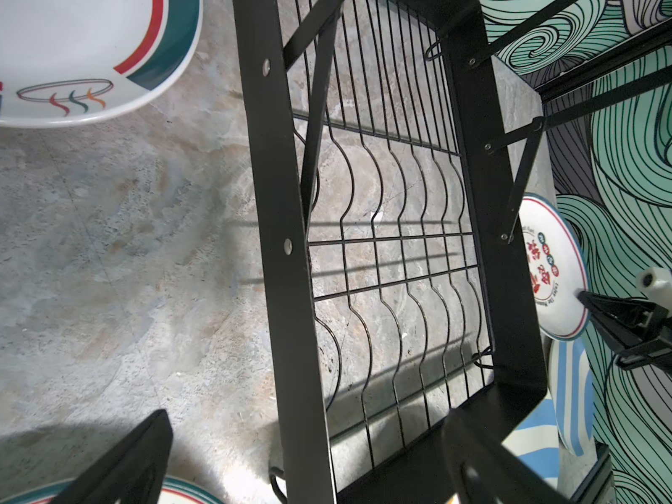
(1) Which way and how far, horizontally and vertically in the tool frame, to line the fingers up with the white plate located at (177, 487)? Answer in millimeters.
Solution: Aligning the claw with the white plate located at (177, 487) in the gripper's frame takes 67mm left and 77mm down.
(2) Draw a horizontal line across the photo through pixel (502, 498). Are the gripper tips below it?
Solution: No.
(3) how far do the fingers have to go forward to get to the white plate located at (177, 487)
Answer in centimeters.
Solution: Approx. 1.8cm.
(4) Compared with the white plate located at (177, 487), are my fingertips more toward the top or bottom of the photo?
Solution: The fingertips are closer to the top edge than the white plate located at (177, 487).
